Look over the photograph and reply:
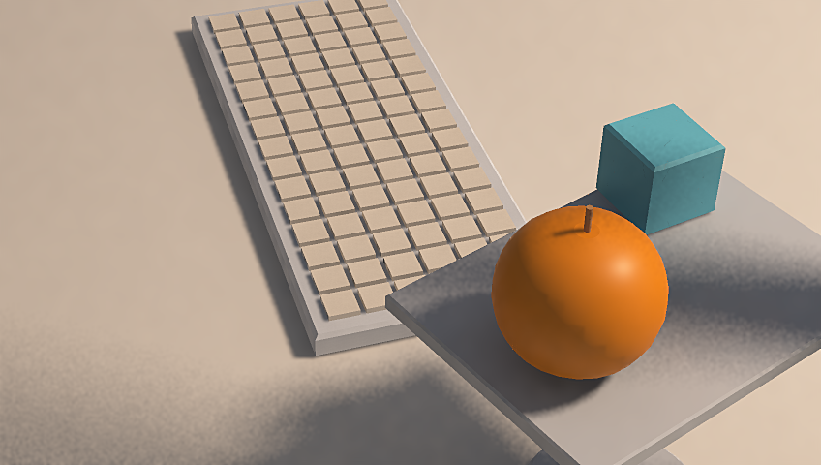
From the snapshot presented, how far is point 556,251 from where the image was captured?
0.528m

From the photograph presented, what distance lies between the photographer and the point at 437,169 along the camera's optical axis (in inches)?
33.01

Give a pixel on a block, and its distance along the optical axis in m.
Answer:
(659, 168), 0.601 m

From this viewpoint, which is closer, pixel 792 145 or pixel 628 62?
pixel 792 145

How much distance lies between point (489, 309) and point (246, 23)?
1.357 feet

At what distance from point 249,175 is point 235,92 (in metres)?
0.071

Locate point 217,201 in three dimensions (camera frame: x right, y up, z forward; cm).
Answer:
(-10.5, 1.7, 84.0)

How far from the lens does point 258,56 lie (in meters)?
0.919

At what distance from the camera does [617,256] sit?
52.7 centimetres

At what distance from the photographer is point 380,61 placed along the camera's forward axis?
0.918m

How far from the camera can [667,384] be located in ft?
1.833

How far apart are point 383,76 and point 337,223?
0.453 feet

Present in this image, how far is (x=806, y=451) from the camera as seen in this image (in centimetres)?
70.8

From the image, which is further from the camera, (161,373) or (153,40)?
(153,40)

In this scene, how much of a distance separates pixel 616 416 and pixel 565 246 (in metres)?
0.065

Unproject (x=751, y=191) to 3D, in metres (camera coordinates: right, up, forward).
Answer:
(0.143, 0.017, 0.646)

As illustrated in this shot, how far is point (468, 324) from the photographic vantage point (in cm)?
58.1

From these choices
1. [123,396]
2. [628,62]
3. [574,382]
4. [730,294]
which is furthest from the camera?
[628,62]
